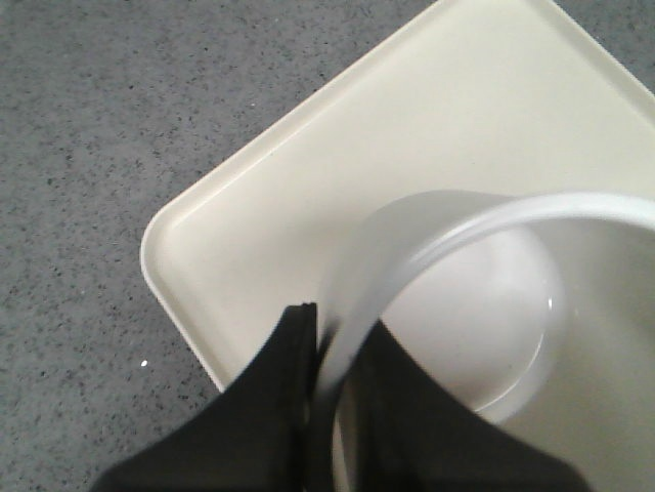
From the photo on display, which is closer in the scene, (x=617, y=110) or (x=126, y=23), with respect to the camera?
(x=617, y=110)

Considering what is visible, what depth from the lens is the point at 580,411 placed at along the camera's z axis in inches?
6.41

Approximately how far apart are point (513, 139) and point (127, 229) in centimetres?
24.7

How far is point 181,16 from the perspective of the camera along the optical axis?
35.3 cm

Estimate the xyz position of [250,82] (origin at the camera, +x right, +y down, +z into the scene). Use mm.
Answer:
(-52, -94, 336)

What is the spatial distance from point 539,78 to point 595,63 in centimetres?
3.4

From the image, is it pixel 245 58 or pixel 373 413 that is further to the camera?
pixel 245 58

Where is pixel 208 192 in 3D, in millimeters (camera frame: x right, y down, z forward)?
(-75, -19, 314)

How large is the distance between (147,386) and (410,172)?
0.664 feet

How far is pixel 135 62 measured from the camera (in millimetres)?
346

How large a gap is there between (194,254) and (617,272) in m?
0.232

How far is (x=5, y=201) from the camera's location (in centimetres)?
32.9

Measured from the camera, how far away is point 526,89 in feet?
1.045

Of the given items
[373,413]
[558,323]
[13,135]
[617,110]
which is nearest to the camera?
[373,413]

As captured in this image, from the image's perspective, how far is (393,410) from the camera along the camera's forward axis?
75 millimetres

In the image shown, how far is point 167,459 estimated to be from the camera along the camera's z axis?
61 mm

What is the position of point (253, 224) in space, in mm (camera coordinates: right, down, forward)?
(-46, 1, 310)

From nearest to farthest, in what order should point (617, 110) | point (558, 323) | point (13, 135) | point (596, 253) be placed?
point (596, 253)
point (558, 323)
point (617, 110)
point (13, 135)

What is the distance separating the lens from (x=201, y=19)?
0.351 metres

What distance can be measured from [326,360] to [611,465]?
0.353 ft

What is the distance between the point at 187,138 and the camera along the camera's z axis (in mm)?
330

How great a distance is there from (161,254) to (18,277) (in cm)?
9.3

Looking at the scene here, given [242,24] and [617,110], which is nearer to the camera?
[617,110]
